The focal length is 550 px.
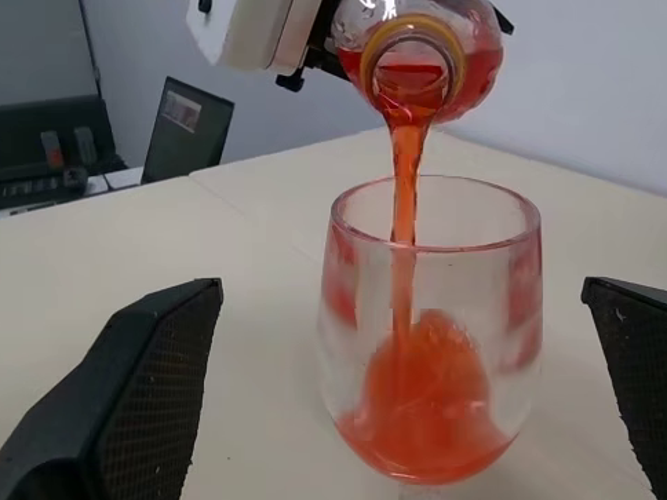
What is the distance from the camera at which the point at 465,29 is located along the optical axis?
0.16 m

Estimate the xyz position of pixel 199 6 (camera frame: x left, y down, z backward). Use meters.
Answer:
(0.042, -0.076, -0.169)

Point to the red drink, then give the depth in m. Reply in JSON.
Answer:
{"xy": [400, 223], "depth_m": 0.173}

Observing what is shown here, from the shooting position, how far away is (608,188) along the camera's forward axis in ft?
2.14

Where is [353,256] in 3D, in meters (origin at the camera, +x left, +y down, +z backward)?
(-0.005, 0.002, -0.144)

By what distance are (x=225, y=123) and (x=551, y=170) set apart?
0.50 metres

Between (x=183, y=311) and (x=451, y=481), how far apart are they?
111mm

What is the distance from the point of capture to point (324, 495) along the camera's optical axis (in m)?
0.27

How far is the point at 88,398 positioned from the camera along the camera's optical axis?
6.2 centimetres

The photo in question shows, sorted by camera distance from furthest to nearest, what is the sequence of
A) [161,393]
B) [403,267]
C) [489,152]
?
[489,152] → [403,267] → [161,393]

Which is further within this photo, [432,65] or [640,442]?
[432,65]

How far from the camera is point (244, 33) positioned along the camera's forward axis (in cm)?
15.9

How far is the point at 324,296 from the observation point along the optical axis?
0.16m

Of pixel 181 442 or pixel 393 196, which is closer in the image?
pixel 181 442

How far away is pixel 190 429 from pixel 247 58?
0.12m

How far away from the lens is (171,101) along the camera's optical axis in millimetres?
1029

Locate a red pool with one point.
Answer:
(423, 416)

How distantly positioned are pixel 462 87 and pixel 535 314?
0.234ft

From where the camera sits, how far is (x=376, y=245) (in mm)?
138
